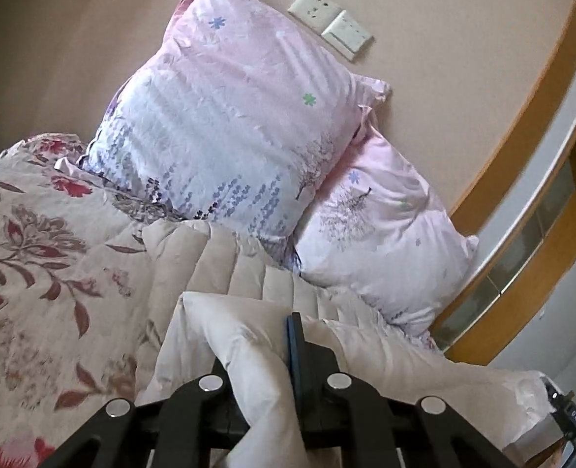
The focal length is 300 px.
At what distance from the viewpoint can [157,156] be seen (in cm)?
41.2

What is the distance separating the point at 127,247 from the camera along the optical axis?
0.335 meters

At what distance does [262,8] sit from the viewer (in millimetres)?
405

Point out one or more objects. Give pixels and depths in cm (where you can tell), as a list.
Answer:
- cream quilted garment (257, 281): 36.6 cm
- floral bed cover (7, 271)

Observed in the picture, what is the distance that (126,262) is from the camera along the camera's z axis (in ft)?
1.023

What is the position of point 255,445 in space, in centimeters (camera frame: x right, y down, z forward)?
(-0.8, 5.3, 6.2)

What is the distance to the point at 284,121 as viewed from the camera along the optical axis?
18.21 inches

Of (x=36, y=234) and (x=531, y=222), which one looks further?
(x=531, y=222)

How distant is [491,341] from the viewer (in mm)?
1560

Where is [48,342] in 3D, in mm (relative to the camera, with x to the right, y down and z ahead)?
(-187, 83, 170)

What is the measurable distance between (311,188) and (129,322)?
38.2cm

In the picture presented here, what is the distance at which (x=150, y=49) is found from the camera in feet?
1.461

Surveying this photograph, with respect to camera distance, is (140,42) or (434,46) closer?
(140,42)

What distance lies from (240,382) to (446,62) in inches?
30.95

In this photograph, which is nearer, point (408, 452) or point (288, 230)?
point (408, 452)

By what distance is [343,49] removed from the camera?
1.721 feet

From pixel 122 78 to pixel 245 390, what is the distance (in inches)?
23.43

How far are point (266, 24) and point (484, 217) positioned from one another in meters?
0.841
